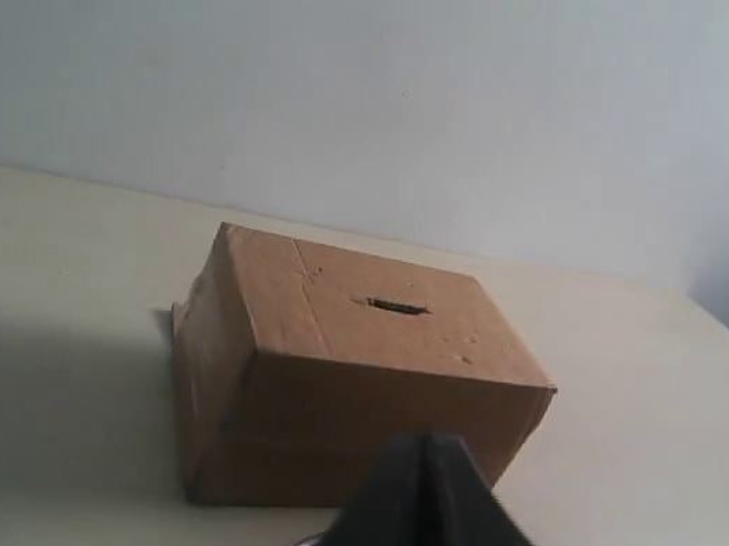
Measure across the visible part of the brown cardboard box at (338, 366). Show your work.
Physical size ≈ 22.8 cm
Opposite edges: (175, 363), (540, 370)
Size in the image = √((540 − 175)² + (370 − 363)²) = 365 px
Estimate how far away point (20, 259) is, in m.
0.488
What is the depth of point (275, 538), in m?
0.371
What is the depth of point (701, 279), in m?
1.141
